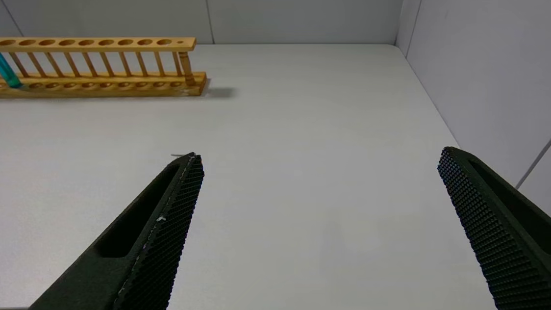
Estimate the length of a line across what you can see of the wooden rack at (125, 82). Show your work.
True size ≈ 9.2 cm
Opposite edges: (93, 38), (93, 97)
Size in the image = 97 - 38 = 59 px
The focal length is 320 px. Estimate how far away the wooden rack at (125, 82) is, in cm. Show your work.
Distance from the camera = focal length · true size / size in the image = 320 · 9.2 / 59 = 49.9 cm
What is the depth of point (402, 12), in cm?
72.4
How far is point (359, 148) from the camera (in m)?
0.464
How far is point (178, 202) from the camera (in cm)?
9.5
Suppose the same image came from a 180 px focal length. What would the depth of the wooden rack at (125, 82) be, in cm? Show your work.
Distance from the camera = focal length · true size / size in the image = 180 · 9.2 / 59 = 28.1 cm
